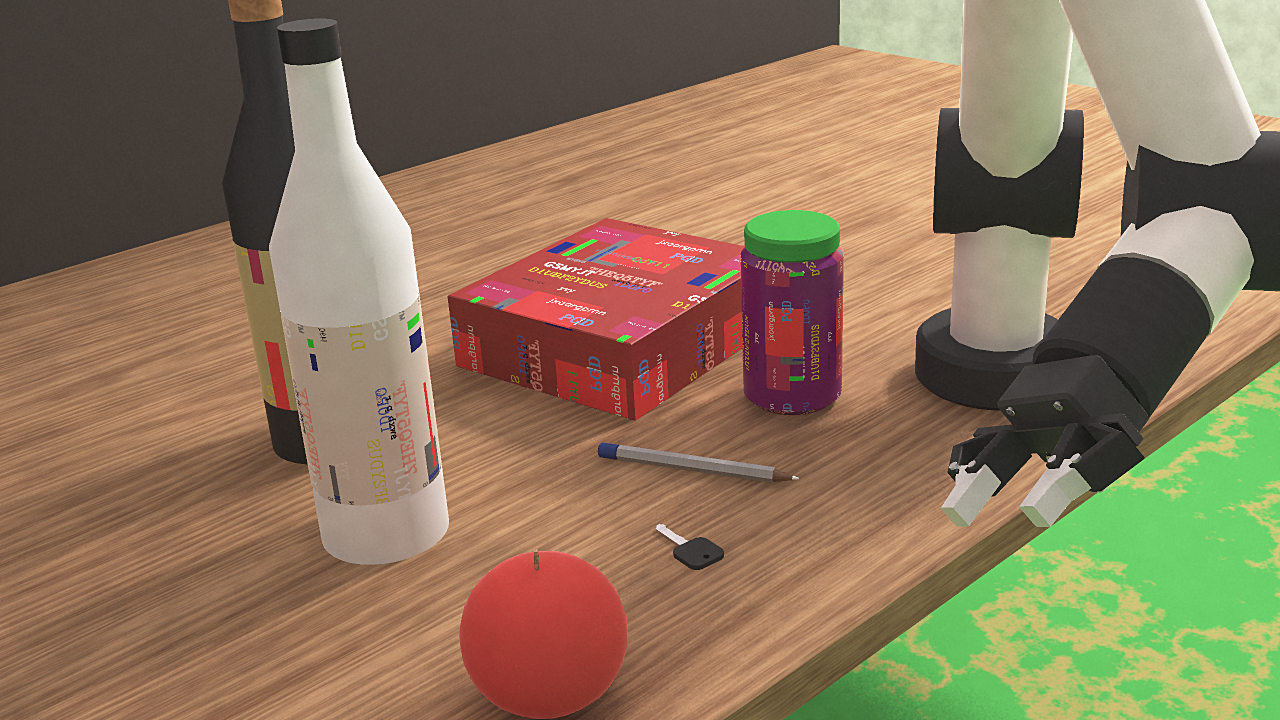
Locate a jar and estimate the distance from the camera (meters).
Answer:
(792,311), 0.882 meters

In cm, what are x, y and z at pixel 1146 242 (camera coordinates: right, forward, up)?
(25.0, 67.2, 5.8)

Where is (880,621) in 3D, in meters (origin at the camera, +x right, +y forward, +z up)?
(0.128, 0.726, -0.140)

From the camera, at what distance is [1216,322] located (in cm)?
67.5

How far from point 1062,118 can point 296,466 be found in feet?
1.762

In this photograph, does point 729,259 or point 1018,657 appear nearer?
point 729,259

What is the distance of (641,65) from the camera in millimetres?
1668

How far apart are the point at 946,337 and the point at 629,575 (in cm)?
31.2

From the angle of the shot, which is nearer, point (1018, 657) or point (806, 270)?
point (806, 270)

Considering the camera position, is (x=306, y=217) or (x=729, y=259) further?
(x=729, y=259)

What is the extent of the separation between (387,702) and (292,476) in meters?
0.250

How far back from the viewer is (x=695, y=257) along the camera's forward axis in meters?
1.035

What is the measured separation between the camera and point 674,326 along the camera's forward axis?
36.92 inches

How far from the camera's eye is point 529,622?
618 mm

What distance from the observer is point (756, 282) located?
885 millimetres

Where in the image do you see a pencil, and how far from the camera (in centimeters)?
[693,463], 85.5 centimeters

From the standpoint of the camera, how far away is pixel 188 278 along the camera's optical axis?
1.213m

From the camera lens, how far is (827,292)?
0.883 meters

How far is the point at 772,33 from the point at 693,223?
632 mm
